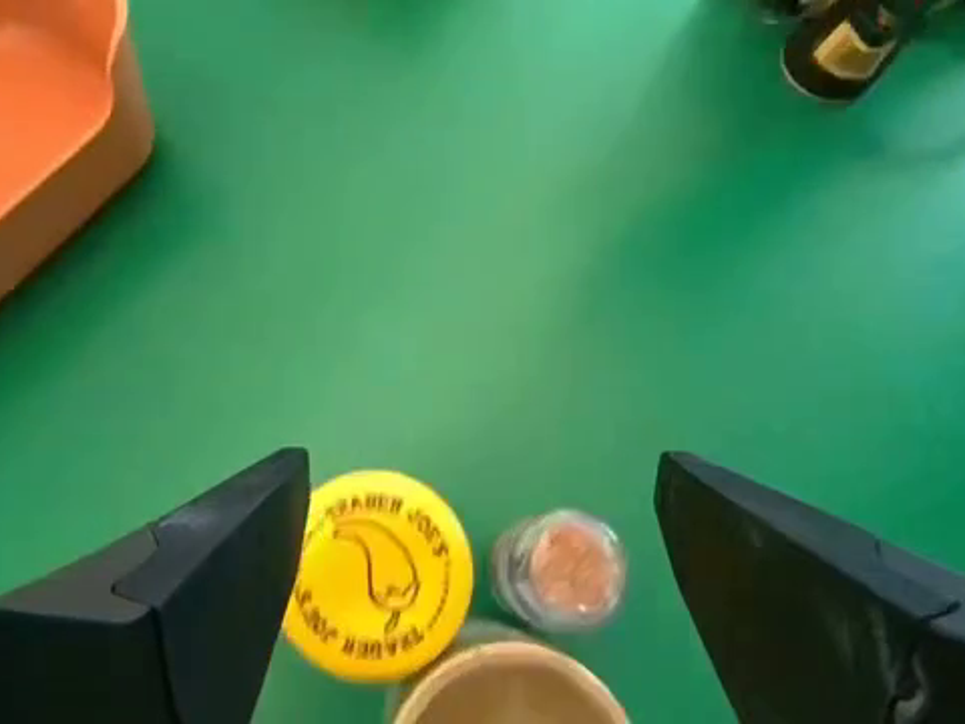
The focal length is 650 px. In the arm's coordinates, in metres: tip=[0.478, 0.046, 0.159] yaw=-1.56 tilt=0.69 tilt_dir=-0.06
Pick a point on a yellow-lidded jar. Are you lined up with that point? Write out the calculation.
Yellow-lidded jar: pixel (380, 602)
Spot straight below the gripper: (434, 522)
Offset right in the picture ≈ -0.013 m
Offset up in the picture ≈ -0.019 m
Picture right, in the arm's axes = (cos(yaw), sin(yaw)) = (cos(-1.56), sin(-1.56)) = (0.011, -1.000)
Picture up, in the arm's axes = (-sin(yaw), cos(yaw)) = (1.000, 0.011)
Move = offset right × picture right + offset up × picture up = -0.013 × (0.011, -1.000) + (-0.019) × (1.000, 0.011) = (-0.019, 0.013) m
Goal = tip + move = (0.478, 0.046) + (-0.019, 0.013) = (0.459, 0.059) m
Distance to move = √((-0.019)² + 0.013²) = 0.023 m
Lined up (within 0.02 m)? 0.023 ≥ 0.02, so no
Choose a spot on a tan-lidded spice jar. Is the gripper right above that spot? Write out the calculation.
Tan-lidded spice jar: pixel (557, 566)
Spot straight below the gripper: (434, 522)
Offset right in the picture ≈ 0.045 m
Offset up in the picture ≈ -0.008 m
Picture right, in the arm's axes = (cos(yaw), sin(yaw)) = (cos(-1.56), sin(-1.56)) = (0.011, -1.000)
Picture up, in the arm's axes = (-sin(yaw), cos(yaw)) = (1.000, 0.011)
Move = offset right × picture right + offset up × picture up = 0.045 × (0.011, -1.000) + (-0.008) × (1.000, 0.011) = (-0.008, -0.045) m
Goal = tip + move = (0.478, 0.046) + (-0.008, -0.045) = (0.470, 0.001) m
Distance to move = √((-0.008)² + (-0.045)²) = 0.046 m
Lined up (within 0.02 m)? 0.046 ≥ 0.02, so no
